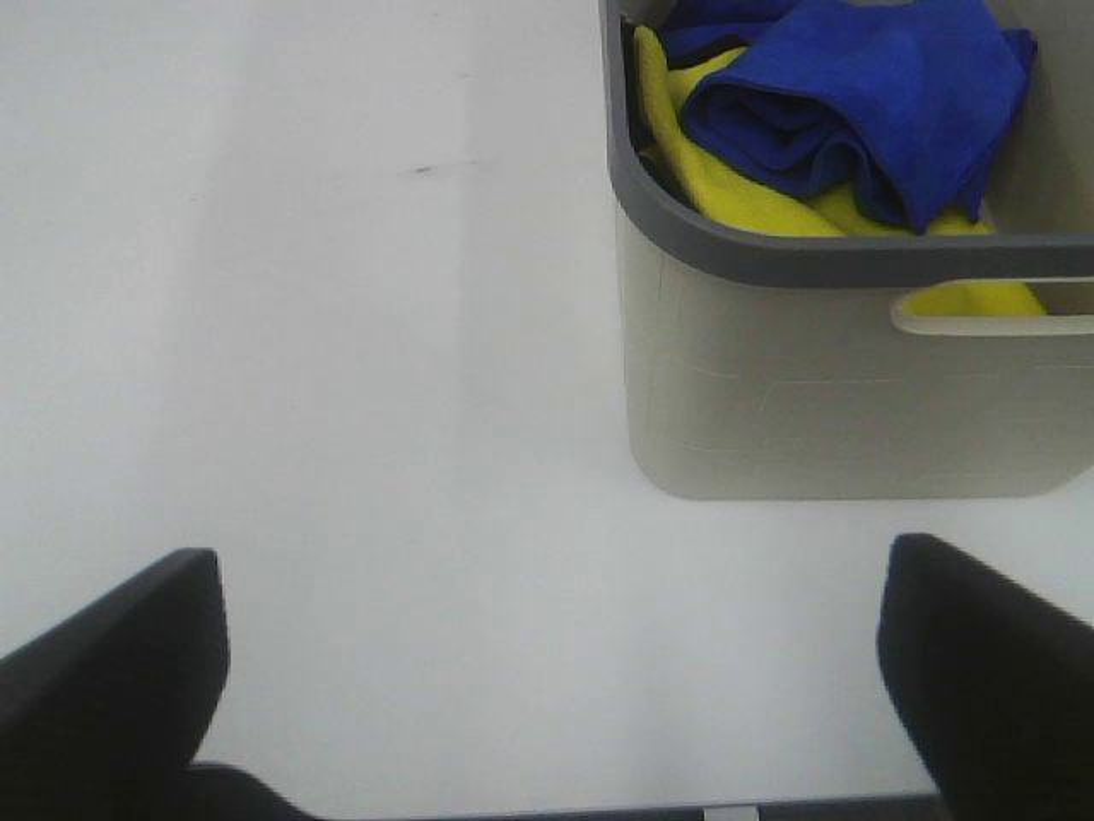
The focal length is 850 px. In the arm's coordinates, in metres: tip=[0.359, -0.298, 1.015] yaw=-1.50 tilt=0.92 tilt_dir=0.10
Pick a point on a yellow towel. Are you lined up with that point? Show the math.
Yellow towel: pixel (751, 199)
Spot straight below the gripper: (558, 806)
Offset right in the image: about 0.093 m
Offset up in the image: about 0.243 m
Image right, in the arm's axes = (cos(yaw), sin(yaw)) = (cos(-1.50), sin(-1.50)) = (0.071, -0.997)
Image up, in the arm's axes = (-sin(yaw), cos(yaw)) = (0.997, 0.071)
Move = offset right * image right + offset up * image up = 0.093 * (0.071, -0.997) + 0.243 * (0.997, 0.071) = (0.249, -0.075) m
Goal = tip + move = (0.359, -0.298) + (0.249, -0.075) = (0.608, -0.373) m
Distance to move = sqrt(0.249^2 + (-0.075)^2) = 0.260 m
Lined up (within 0.02 m)? 0.260 >= 0.02, so no
